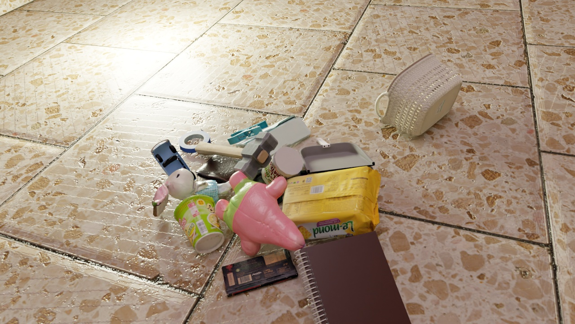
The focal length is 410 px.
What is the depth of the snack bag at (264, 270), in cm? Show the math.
Edge pixels: (224, 282), (293, 262)
Real size across the view ~ 15.2 cm
Size in the image = sqrt((293 - 224)**2 + (282 - 262)**2) = 72 px
Depth = focal length * real size / size in the image = 410 * 15.2 / 72 = 86.6 cm
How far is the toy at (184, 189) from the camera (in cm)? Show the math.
Edge pixels: (152, 201), (229, 183)
Real size across the view ~ 19.6 cm
Size in the image = sqrt((229 - 152)**2 + (201 - 183)**2) = 79 px
Depth = focal length * real size / size in the image = 410 * 19.6 / 79 = 101.7 cm
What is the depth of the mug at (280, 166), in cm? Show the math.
Edge pixels: (261, 173), (303, 159)
Real size across the view ~ 11.1 cm
Size in the image = sqrt((303 - 261)**2 + (173 - 159)**2) = 44 px
Depth = focal length * real size / size in the image = 410 * 11.1 / 44 = 103.4 cm
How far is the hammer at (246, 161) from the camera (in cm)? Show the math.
Edge pixels: (198, 154), (277, 140)
Real size across the view ~ 21.2 cm
Size in the image = sqrt((277 - 198)**2 + (154 - 140)**2) = 80 px
Depth = focal length * real size / size in the image = 410 * 21.2 / 80 = 108.7 cm
